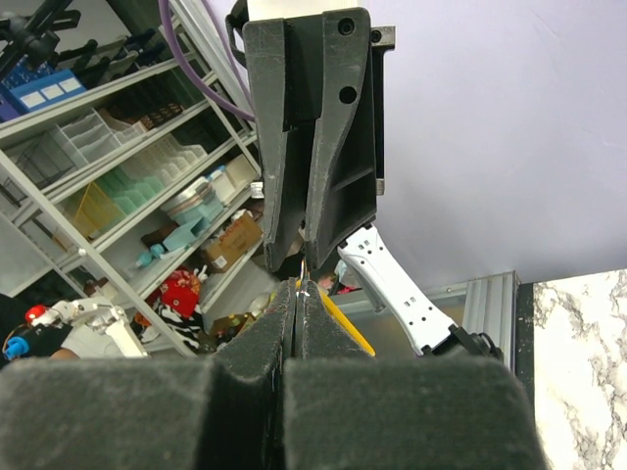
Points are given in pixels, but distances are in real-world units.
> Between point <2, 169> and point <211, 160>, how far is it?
Roughly 114 cm
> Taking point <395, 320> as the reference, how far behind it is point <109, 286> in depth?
Roughly 124 cm
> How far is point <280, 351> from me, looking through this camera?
Roughly 8 cm
